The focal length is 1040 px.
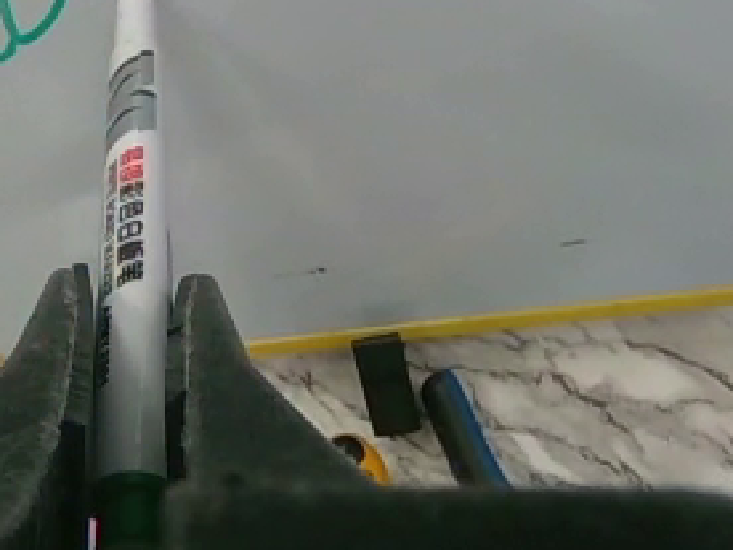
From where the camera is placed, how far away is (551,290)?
28.1 centimetres

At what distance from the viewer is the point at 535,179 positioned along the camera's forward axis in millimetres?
254

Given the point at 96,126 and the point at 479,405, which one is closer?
the point at 96,126

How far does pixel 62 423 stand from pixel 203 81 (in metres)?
0.149

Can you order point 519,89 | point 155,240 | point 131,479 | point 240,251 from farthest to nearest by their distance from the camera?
point 240,251 → point 519,89 → point 155,240 → point 131,479

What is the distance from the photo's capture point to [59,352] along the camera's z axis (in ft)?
0.354

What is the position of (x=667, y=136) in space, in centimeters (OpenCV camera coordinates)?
(6.7, -3.2, 24.6)

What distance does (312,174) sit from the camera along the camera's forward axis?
251 mm

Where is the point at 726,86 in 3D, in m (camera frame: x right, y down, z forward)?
(0.077, -0.041, 0.237)

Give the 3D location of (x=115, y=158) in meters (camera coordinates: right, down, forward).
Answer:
(-0.039, -0.018, 0.159)

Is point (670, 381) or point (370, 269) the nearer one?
point (370, 269)

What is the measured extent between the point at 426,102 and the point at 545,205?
0.142 ft

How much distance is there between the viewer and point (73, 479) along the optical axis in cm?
8.7

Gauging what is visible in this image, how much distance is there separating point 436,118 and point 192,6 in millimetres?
62

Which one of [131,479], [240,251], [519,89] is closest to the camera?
[131,479]

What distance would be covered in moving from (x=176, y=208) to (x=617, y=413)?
0.432 ft

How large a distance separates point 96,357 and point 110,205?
0.113 ft

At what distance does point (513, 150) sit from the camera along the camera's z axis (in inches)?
9.76

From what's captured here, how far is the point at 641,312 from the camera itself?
11.37 inches

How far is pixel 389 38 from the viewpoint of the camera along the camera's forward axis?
225 mm

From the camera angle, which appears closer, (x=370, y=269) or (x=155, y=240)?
(x=155, y=240)

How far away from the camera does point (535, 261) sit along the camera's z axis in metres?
0.274

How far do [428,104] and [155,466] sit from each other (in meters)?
0.147
